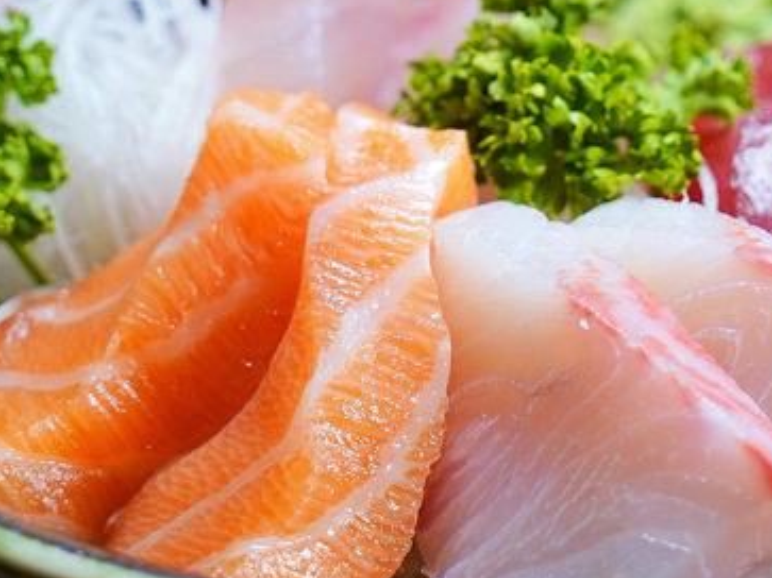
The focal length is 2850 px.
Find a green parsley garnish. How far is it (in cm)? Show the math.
Position in the image: (571, 96)
Edges: (413, 66), (745, 109)
Span in the image = sqrt((745 - 413)**2 + (109 - 66)**2) = 335 px
Real span ~ 3.9 cm
Depth = focal length * real span / span in the image = 2850 * 3.9 / 335 = 33.2 cm
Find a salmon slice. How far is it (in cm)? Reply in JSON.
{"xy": [328, 392], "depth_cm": 30.1}
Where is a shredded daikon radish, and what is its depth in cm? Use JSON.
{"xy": [92, 100], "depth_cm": 34.7}
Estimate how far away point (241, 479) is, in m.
0.301
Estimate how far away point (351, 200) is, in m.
0.311
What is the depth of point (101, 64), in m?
0.356
